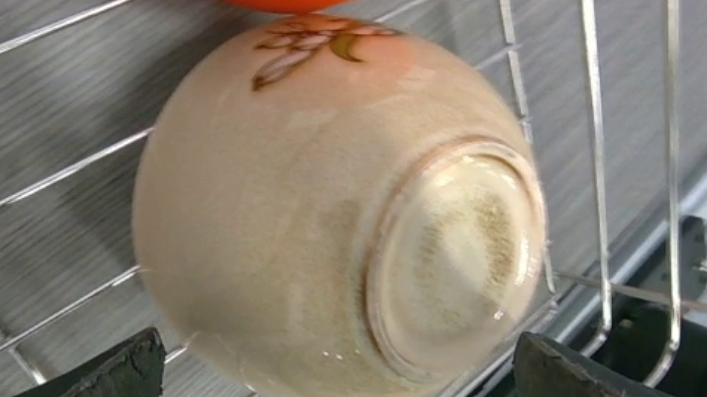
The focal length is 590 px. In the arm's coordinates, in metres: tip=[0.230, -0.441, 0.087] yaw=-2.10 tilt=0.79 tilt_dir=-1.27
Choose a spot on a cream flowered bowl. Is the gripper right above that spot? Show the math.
Cream flowered bowl: pixel (341, 202)
Going straight down, the gripper lands at: (343, 340)
Offset right in the image ≈ -0.013 m
Offset up in the image ≈ 0.040 m
Image right, in the arm's axes = (cos(yaw), sin(yaw)) = (cos(-2.10), sin(-2.10)) = (-0.505, -0.863)
Image up, in the arm's axes = (-sin(yaw), cos(yaw)) = (0.863, -0.505)
Move = offset right × image right + offset up × image up = -0.013 × (-0.505, -0.863) + 0.040 × (0.863, -0.505) = (0.041, -0.009) m
Target = tip + move = (0.230, -0.441) + (0.041, -0.009) = (0.271, -0.450) m
Distance to move = √(0.041² + (-0.009)²) = 0.042 m
Lined up (within 0.02 m)? 0.042 ≥ 0.02, so no
